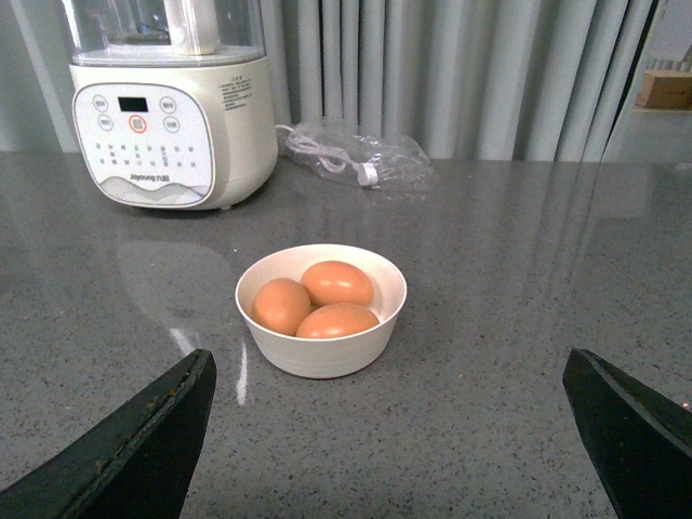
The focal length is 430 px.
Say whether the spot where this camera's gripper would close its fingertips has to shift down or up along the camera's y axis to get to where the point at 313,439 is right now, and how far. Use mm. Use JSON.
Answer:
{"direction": "down", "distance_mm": 78}

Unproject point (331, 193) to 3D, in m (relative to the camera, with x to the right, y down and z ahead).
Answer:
(-0.021, -0.097, 0.583)

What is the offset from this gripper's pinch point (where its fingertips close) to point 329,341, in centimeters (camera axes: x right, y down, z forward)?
(-1.8, 2.2, 15.3)

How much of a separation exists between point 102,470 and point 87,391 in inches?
10.22

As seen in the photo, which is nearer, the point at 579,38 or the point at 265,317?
the point at 265,317

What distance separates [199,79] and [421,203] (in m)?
0.294

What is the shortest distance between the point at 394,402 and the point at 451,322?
0.317ft

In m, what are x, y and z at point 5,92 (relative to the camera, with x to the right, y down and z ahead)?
(-0.570, -0.289, 0.714)

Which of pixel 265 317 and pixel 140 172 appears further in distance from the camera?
pixel 140 172

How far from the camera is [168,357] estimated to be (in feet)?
1.005

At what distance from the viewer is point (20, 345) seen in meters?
0.317

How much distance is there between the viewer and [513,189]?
23.54 inches

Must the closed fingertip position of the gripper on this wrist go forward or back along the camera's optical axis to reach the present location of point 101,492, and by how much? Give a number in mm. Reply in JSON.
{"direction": "back", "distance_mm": 39}

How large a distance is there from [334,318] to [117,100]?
33.4cm

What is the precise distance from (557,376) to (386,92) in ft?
1.733

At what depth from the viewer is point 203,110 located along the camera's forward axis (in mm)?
428

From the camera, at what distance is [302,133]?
667 mm

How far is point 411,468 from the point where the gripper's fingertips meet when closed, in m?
0.160

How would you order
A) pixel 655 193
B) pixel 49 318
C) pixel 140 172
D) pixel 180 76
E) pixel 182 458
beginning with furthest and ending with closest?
1. pixel 655 193
2. pixel 140 172
3. pixel 180 76
4. pixel 49 318
5. pixel 182 458

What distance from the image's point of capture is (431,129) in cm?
71.6

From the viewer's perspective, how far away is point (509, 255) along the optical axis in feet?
1.426

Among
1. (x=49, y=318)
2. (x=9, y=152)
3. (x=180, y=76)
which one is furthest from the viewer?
(x=9, y=152)

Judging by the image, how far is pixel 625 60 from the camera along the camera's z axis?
0.620 metres

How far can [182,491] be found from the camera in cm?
8.5

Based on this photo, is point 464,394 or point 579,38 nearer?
point 464,394

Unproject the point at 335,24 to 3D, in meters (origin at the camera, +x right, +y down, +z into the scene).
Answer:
(-0.016, -0.349, 0.620)

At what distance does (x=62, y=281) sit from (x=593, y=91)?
2.436 ft
